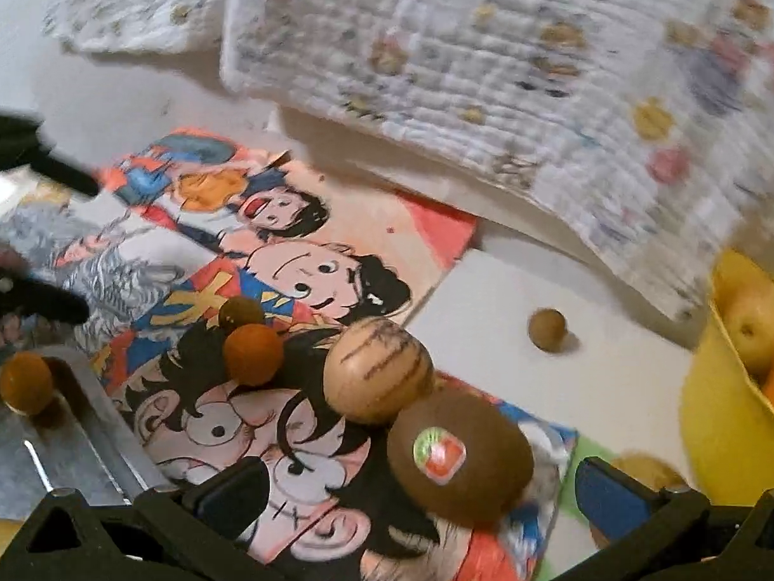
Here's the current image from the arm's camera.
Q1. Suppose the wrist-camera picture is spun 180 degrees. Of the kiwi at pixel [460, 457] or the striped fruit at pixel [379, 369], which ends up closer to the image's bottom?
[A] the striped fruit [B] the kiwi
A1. A

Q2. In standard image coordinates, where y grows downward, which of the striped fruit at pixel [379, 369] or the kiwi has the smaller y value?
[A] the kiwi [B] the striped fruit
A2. B

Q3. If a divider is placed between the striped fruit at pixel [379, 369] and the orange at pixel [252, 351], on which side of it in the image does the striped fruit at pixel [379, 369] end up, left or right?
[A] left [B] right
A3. B

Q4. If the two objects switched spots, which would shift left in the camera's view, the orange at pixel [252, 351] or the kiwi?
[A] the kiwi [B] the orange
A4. A

